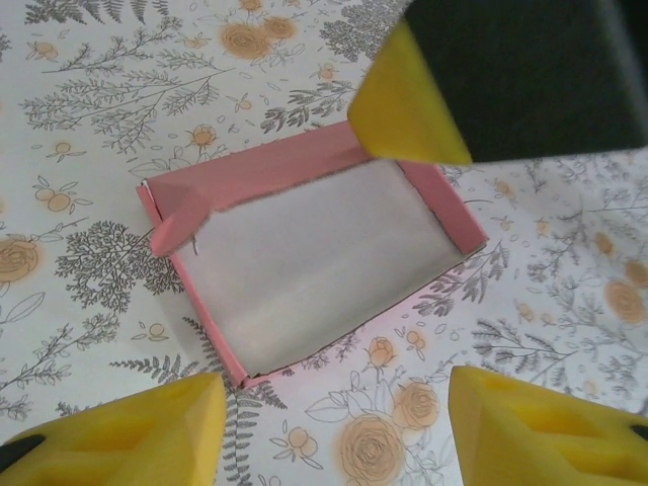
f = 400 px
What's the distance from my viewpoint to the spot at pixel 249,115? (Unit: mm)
313 millimeters
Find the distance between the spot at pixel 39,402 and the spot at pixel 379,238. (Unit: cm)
22.2 centimeters
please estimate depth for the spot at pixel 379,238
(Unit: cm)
29.3 centimeters
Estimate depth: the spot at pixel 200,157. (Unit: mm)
283 millimeters
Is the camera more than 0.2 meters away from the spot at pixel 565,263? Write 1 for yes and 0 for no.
1
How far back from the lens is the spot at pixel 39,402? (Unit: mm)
193 millimeters
